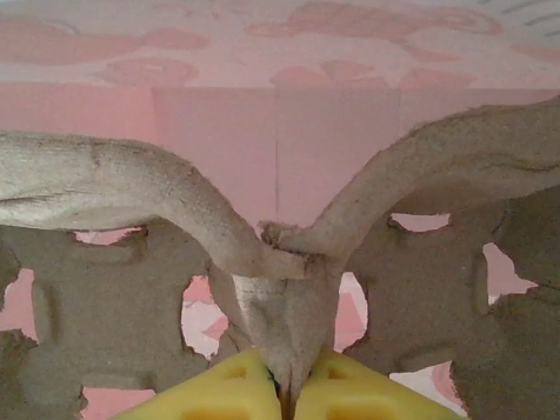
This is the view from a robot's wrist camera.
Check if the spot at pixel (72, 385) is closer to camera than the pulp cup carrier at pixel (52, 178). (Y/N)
N
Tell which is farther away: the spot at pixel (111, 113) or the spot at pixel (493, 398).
The spot at pixel (111, 113)
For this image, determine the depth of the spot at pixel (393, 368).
4.8 inches
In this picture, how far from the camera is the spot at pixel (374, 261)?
4.5 inches
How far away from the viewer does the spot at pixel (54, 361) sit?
4.9 inches
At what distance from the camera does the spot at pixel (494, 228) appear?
4.7 inches
